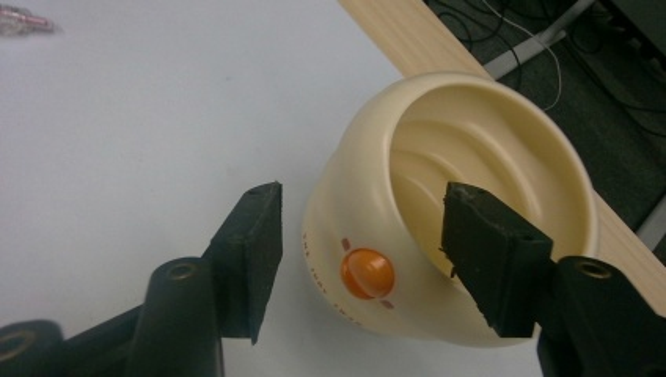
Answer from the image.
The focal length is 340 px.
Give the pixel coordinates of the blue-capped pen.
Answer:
This image doesn't seem to have a blue-capped pen in it.
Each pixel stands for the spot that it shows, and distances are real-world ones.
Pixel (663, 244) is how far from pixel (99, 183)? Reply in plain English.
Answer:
Just about 156.3 centimetres.
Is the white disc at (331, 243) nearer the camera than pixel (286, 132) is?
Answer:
I'd need a view that shows the white disc, and this one doesn't.
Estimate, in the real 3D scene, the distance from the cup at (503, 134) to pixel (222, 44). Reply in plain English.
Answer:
I'd say 18.1 centimetres.
